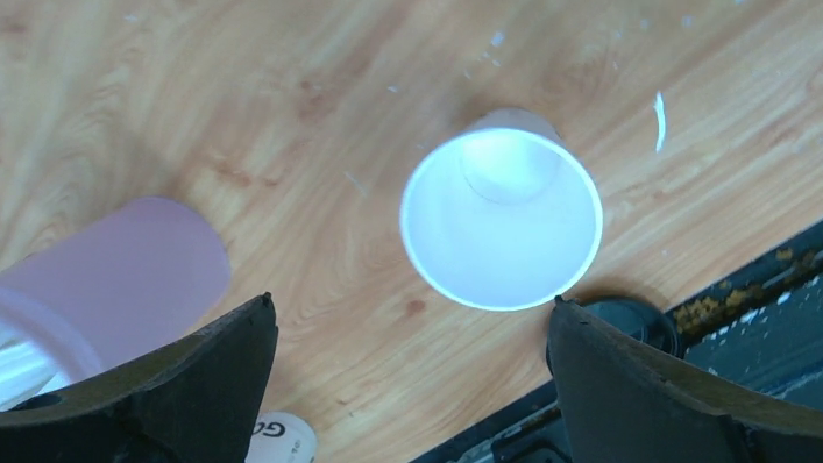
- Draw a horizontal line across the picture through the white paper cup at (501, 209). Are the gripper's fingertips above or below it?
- In the picture, the gripper's fingertips are below the white paper cup at (501, 209).
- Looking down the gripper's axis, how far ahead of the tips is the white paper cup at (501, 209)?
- 14.4 cm ahead.
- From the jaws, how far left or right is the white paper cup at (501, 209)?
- 5.6 cm right, approximately.
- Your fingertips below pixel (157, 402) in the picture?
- No.
